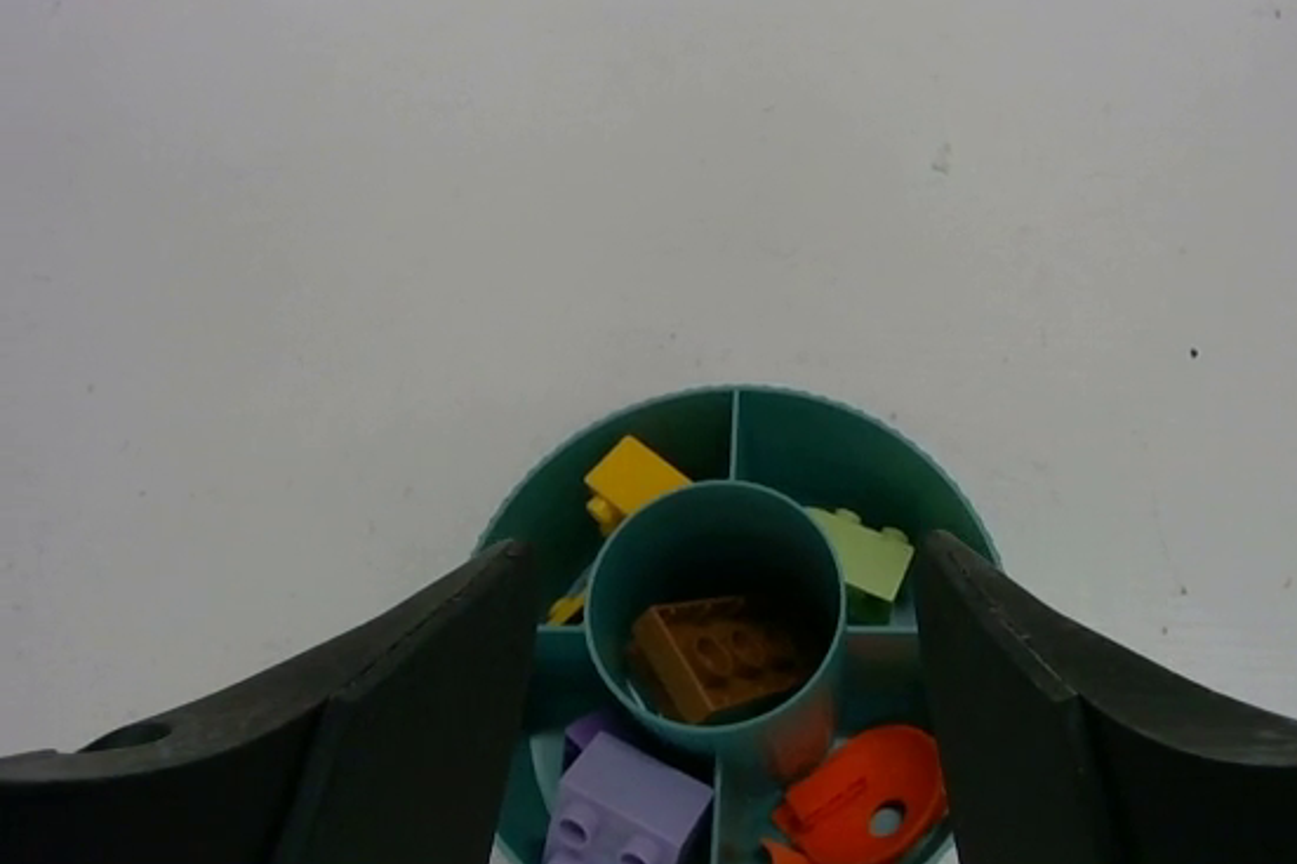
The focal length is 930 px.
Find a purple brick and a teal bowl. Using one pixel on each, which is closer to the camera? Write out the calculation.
Purple brick: at (624, 818), depth: about 20.5 cm
Teal bowl: at (766, 453), depth: about 29.4 cm
Compare the depths: 20.5 < 29.4
Answer: purple brick
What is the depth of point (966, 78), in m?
0.472
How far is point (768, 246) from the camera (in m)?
0.425
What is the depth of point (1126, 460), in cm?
35.8
